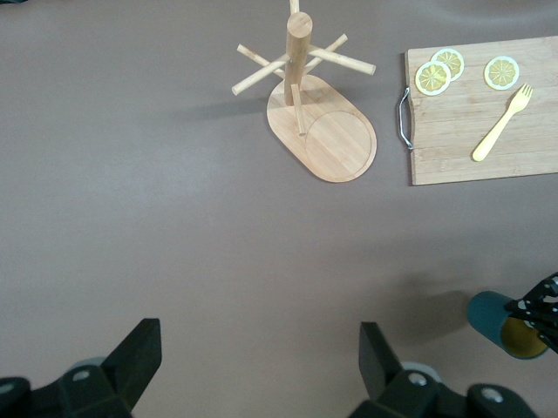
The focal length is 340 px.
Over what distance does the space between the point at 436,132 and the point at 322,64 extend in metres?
0.24

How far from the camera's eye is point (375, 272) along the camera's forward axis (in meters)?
0.64

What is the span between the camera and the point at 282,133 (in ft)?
1.98

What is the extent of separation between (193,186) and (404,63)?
44.2 centimetres

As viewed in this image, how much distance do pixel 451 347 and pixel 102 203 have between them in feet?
2.35

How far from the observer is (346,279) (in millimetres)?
636

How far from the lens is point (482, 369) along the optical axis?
2.135 ft

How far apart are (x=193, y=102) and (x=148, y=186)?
0.572 ft

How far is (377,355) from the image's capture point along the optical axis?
12.2 centimetres

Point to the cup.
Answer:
(506, 321)

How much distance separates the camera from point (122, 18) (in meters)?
0.60

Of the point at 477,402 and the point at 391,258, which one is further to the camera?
the point at 391,258

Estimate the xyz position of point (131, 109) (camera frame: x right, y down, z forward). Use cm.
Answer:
(-27.3, -18.8, 60.9)

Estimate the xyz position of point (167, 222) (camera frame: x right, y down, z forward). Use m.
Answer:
(-0.211, 0.018, 0.625)

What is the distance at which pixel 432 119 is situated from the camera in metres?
0.60

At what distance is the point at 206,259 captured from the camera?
63.1cm

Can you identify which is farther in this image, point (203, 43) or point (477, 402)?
point (203, 43)

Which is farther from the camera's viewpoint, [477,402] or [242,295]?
[242,295]
